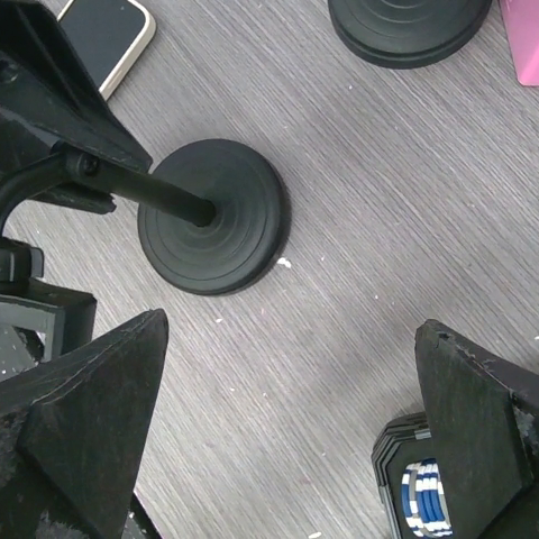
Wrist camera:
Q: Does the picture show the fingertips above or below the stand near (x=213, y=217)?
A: below
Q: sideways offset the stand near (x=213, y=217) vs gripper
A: 5.6 cm left
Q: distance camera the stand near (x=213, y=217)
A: 33.9 cm
